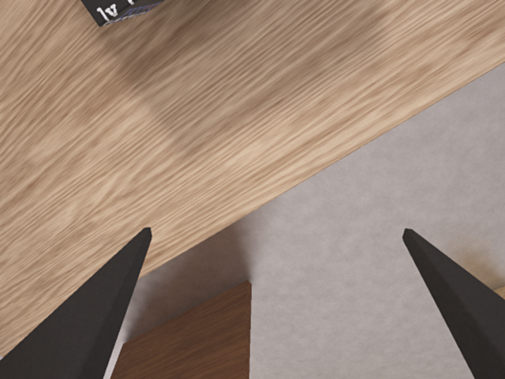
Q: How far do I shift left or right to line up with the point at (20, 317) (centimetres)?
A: Left 23.0 cm
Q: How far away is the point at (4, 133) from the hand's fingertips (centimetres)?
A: 20.2 cm
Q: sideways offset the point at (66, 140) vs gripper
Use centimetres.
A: Left 13.1 cm
